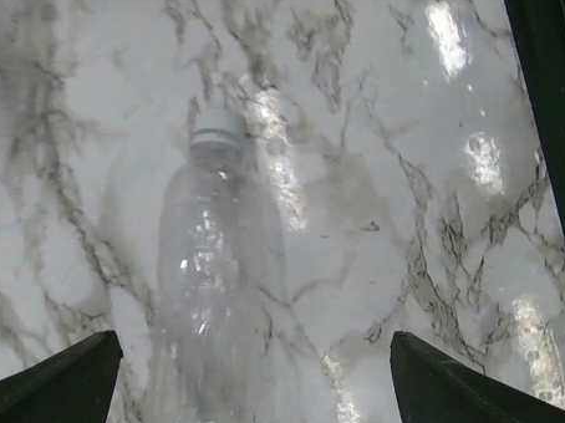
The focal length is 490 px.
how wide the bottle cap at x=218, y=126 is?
About 2.3 cm.
